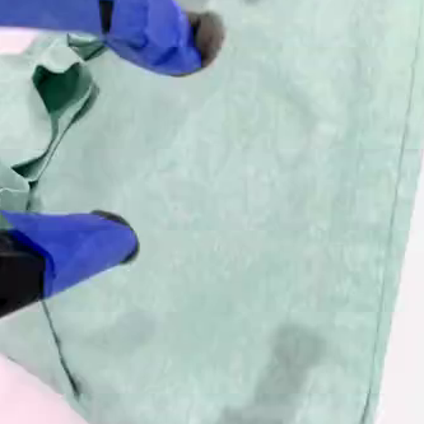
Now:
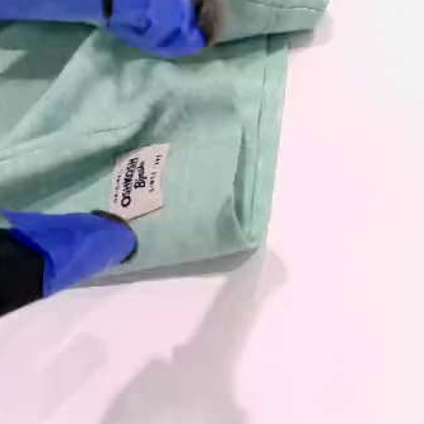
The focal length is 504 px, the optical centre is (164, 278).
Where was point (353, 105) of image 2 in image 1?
out of view
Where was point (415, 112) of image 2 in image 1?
out of view
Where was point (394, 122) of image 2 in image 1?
out of view
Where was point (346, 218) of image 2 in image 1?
out of view
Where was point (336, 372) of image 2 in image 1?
out of view
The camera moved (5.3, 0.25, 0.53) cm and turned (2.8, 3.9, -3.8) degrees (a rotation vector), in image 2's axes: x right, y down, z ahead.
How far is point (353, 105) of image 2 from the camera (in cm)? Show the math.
In image 1: out of view, so can't triangulate
Depth ~ 13.0 cm
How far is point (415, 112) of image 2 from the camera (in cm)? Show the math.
In image 1: out of view, so can't triangulate
Depth ~ 12.2 cm
